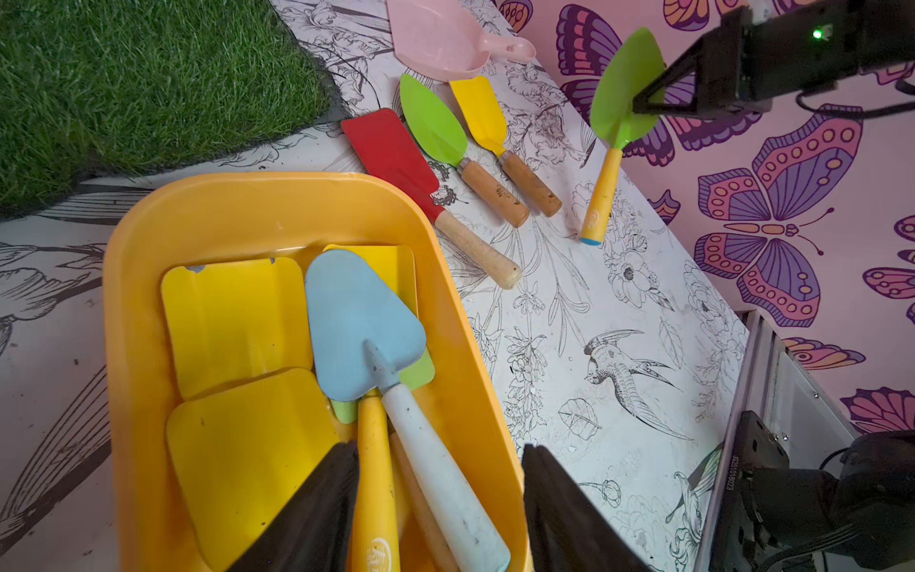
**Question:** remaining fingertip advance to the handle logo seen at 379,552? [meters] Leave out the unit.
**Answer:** 0.022

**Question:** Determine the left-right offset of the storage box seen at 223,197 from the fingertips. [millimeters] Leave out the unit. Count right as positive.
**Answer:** -119

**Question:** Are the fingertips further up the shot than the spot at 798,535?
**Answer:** yes

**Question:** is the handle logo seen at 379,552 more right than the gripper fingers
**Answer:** no

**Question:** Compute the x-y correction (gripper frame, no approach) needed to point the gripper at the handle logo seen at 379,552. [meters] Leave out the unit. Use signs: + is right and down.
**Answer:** -0.031, 0.096

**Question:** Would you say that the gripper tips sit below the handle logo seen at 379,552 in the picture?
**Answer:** no

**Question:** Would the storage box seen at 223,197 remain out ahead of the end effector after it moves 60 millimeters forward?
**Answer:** yes

